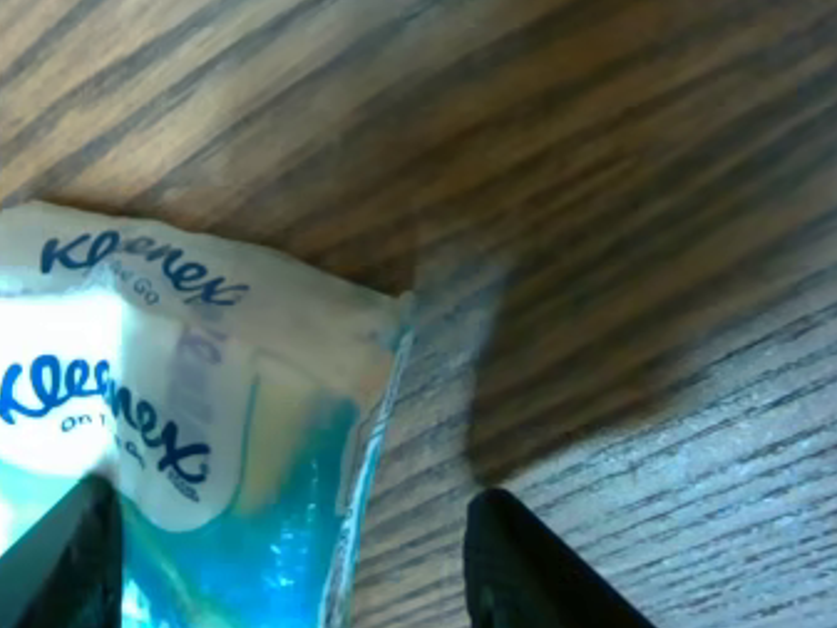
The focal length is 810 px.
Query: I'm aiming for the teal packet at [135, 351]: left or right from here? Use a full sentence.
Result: To center on the teal packet at [135, 351], the arm must translate left.
